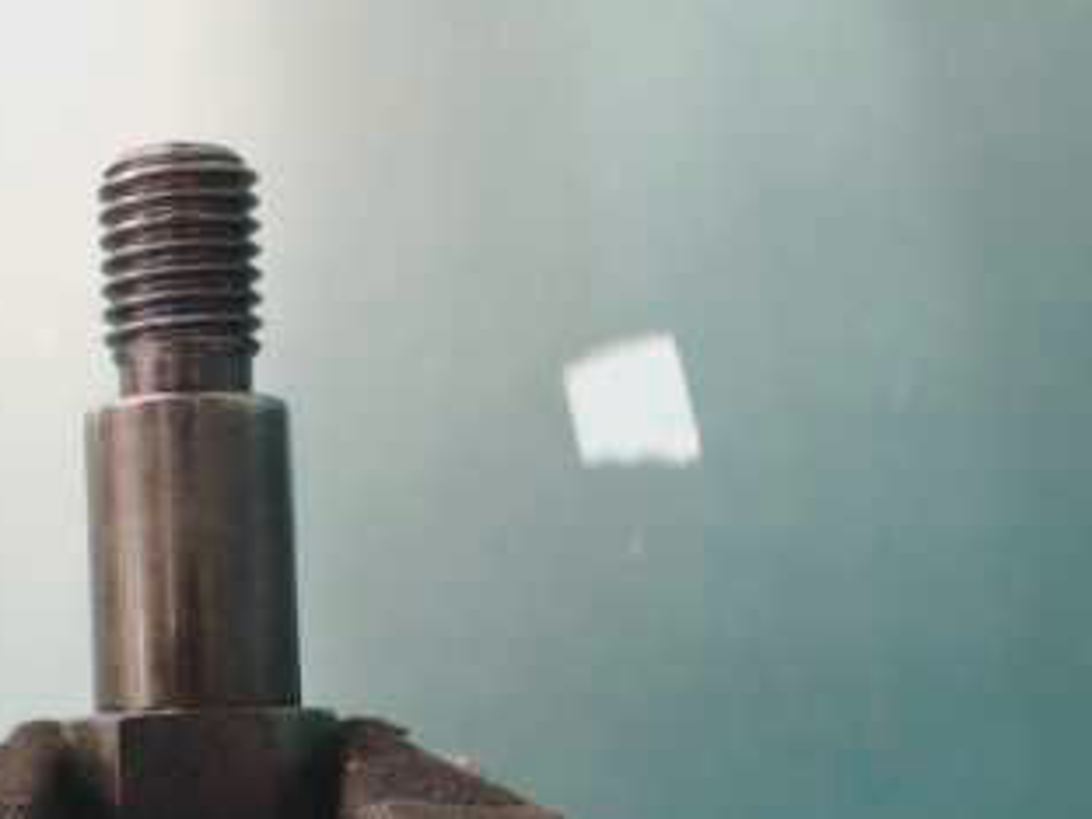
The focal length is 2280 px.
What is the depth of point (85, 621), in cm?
23.3
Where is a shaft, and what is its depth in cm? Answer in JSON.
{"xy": [194, 607], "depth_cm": 15.6}
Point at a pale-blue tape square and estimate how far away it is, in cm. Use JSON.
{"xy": [631, 397], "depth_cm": 22.8}
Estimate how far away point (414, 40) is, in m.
0.248
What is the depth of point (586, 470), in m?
0.226
